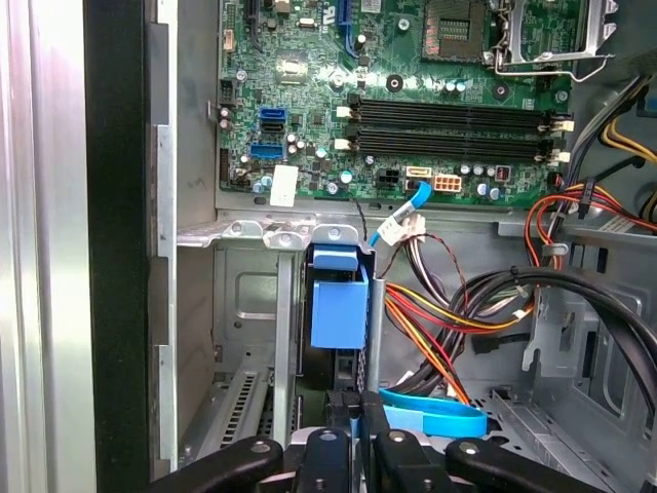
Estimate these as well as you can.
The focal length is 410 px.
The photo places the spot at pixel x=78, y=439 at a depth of 0.325 meters.
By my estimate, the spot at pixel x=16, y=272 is 0.306 meters from the camera.
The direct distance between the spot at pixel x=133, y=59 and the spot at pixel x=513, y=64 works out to 0.245 meters.
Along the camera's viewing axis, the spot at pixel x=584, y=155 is 0.299 meters out.
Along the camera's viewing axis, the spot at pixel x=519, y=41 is 0.275 meters out.
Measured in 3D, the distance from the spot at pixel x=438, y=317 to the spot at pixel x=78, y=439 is 0.303 meters.
